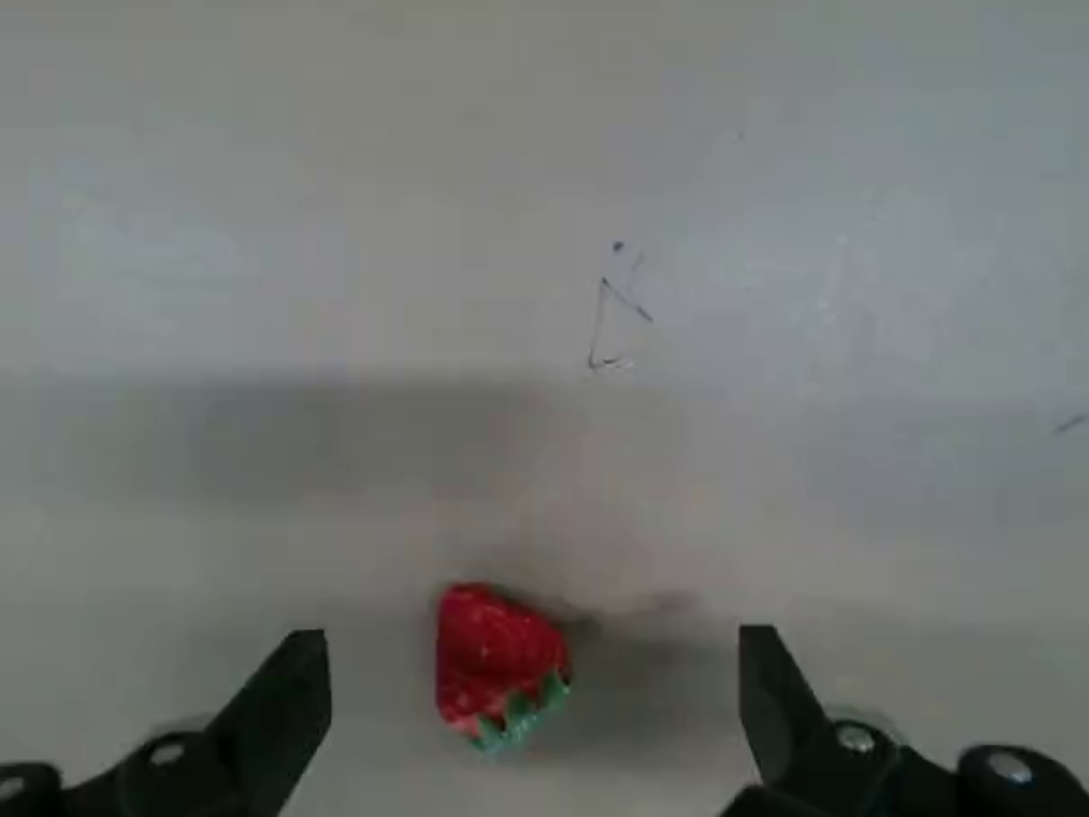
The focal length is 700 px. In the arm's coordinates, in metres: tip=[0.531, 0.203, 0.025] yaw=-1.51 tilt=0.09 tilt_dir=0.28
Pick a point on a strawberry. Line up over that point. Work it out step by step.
Strawberry: at (499, 661)
Where the gripper would land: (541, 624)
Error right in the picture ≈ -0.009 m
Error up in the picture ≈ -0.007 m
Picture right, in the arm's axes = (cos(yaw), sin(yaw)) = (cos(-1.51), sin(-1.51)) = (0.061, -0.998)
Picture up, in the arm's axes = (-sin(yaw), cos(yaw)) = (0.998, 0.061)
Move = error right · picture right + error up · picture up = -0.009 · (0.061, -0.998) + (-0.007) · (0.998, 0.061) = (-0.008, 0.009) m
Goal = tip + move = (0.531, 0.203) + (-0.008, 0.009) = (0.523, 0.212) m
Length of the move = √((-0.008)² + 0.009²) = 0.012 m
Lined up before moving (within 0.02 m)? 0.012 < 0.02, so yes
